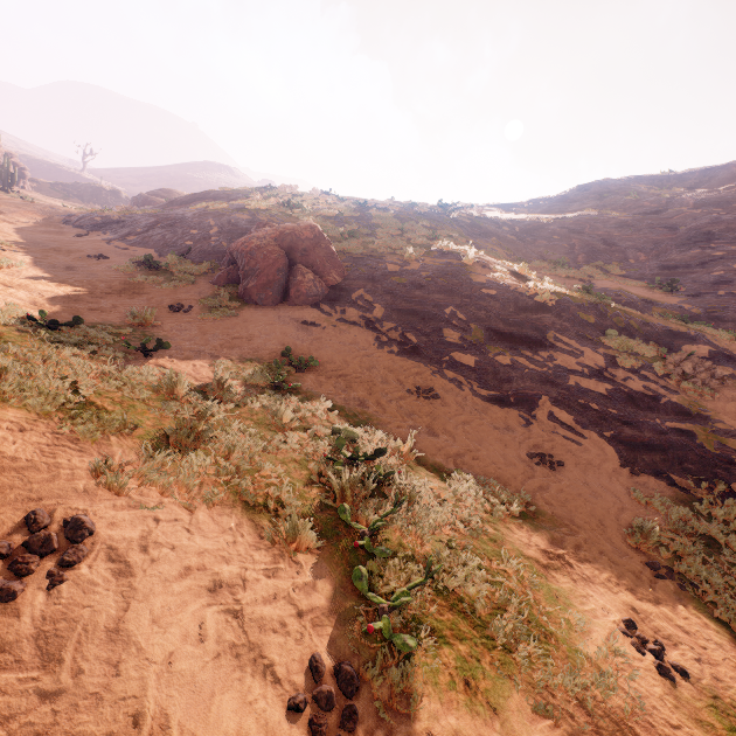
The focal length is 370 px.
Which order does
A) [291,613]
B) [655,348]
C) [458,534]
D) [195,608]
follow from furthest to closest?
[655,348]
[458,534]
[291,613]
[195,608]

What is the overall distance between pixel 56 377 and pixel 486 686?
5592 mm

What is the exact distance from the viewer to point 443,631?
9.72 feet

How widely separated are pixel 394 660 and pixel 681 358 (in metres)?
10.8

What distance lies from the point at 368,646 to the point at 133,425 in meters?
3.35

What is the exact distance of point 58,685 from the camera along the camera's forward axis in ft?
6.10

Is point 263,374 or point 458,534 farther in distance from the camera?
point 263,374

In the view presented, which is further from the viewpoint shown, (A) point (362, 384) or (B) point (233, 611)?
(A) point (362, 384)

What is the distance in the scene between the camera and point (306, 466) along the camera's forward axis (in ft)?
15.4

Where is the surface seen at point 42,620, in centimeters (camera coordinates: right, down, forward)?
(-183, 142, 210)

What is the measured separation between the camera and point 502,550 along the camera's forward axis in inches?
155

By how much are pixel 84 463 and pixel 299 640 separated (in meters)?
2.48

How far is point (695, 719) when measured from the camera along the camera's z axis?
2870 mm

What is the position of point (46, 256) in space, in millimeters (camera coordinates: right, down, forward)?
(-10508, -3647, 12258)

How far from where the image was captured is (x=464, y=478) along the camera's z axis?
5483mm

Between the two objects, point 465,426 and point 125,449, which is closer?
point 125,449

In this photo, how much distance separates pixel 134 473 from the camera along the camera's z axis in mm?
3452

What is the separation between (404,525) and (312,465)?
137 centimetres

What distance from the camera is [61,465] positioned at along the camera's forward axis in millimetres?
3233

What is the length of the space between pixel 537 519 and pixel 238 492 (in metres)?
3.96

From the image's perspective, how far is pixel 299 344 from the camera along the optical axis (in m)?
9.37

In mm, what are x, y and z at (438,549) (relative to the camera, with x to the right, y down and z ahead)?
(742, 1902, 3908)

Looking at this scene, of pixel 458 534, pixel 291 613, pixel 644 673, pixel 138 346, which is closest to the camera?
pixel 291 613
